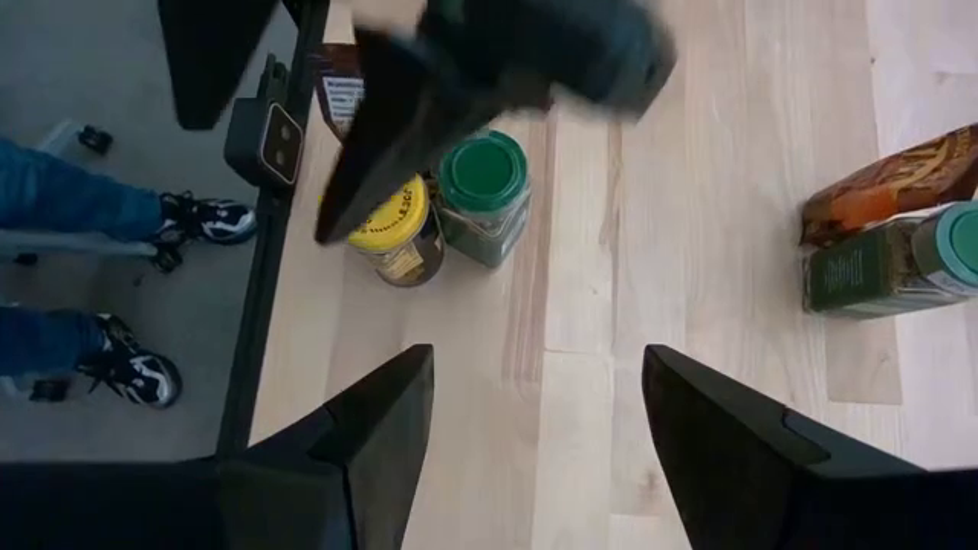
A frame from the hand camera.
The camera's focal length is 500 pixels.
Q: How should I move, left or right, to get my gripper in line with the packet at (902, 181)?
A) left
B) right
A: B)
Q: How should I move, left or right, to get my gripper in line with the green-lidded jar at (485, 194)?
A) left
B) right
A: A)
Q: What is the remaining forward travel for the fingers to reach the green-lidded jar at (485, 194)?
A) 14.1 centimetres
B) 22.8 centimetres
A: A)
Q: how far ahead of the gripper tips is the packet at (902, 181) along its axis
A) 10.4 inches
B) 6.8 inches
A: B)
